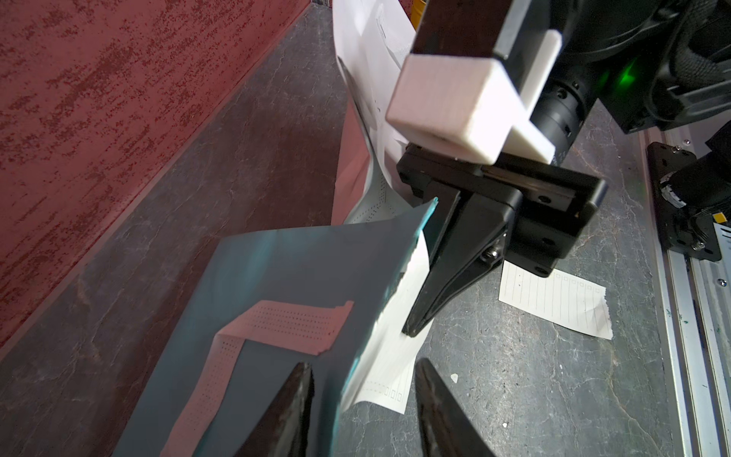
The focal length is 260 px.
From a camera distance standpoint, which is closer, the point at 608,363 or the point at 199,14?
the point at 608,363

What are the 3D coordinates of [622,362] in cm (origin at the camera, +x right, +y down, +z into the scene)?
(31.0, 15.2, 30.6)

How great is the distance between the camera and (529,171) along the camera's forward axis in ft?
0.42

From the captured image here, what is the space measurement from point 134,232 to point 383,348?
39.0 centimetres

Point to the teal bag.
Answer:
[296, 269]

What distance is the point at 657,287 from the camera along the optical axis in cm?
34.8

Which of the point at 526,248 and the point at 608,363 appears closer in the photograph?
the point at 526,248

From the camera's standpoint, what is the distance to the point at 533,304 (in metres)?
0.33

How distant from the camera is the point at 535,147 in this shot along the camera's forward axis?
0.355 feet

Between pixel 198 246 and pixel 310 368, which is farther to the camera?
pixel 198 246

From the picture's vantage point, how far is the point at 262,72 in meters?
0.50

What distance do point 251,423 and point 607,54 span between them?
0.27m

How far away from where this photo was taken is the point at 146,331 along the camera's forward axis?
0.30 meters

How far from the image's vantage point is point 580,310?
0.33 metres

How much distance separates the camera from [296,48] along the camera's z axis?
53.4cm

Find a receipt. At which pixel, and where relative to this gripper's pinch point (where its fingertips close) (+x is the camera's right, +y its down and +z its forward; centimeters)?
[389,356], offset (1.5, 1.8, 5.0)

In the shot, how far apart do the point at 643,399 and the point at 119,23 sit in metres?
0.73

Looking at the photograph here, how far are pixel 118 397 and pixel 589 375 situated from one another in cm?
52.3

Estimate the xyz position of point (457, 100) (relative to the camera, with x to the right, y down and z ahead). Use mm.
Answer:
(26, -33, 71)
